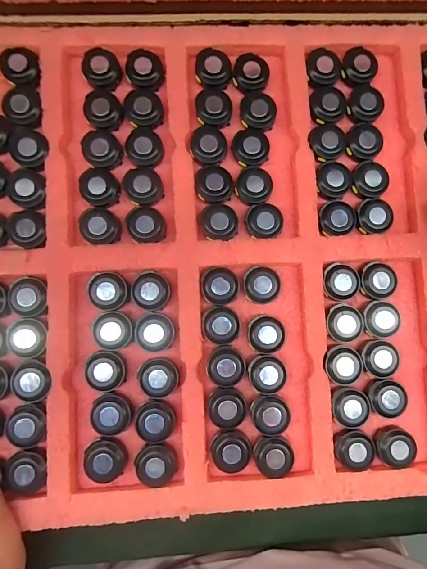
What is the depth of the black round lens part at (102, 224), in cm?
25.6
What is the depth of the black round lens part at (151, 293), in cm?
25.7
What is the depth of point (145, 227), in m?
0.256
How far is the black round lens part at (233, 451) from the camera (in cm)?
25.1
